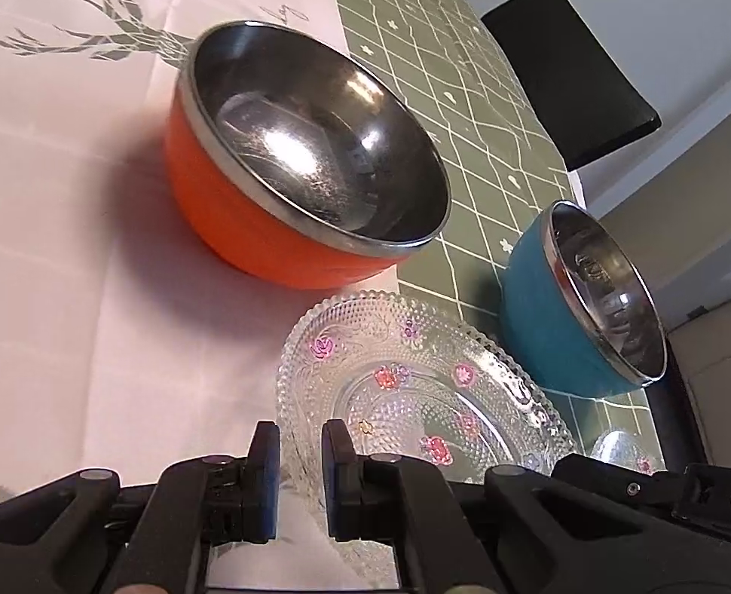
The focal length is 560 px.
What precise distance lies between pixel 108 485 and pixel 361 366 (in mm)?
117

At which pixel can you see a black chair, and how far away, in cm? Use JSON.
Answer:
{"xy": [568, 76], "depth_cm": 68.6}

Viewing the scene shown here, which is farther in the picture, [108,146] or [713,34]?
[713,34]

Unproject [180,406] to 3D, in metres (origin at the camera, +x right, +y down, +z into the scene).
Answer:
(-0.066, 0.040, 0.191)

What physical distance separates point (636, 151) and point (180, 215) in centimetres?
143.0

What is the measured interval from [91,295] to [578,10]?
3.830 feet

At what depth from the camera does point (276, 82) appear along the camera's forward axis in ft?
0.795

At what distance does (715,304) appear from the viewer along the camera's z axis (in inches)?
89.02

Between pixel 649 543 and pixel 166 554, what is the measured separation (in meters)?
0.067

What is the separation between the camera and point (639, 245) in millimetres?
2434

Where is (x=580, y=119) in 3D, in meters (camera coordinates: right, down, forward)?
(0.269, -0.217, 0.636)

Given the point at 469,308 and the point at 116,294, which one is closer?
the point at 116,294

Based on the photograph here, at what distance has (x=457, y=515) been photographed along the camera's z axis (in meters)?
0.082

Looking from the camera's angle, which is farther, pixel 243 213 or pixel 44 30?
pixel 44 30

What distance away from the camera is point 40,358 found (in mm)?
166

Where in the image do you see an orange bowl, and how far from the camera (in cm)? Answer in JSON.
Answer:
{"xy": [305, 174], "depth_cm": 24.6}

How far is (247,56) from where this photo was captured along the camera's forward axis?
8.90 inches

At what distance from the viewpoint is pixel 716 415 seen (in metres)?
2.090

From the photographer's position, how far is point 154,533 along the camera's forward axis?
0.236 ft
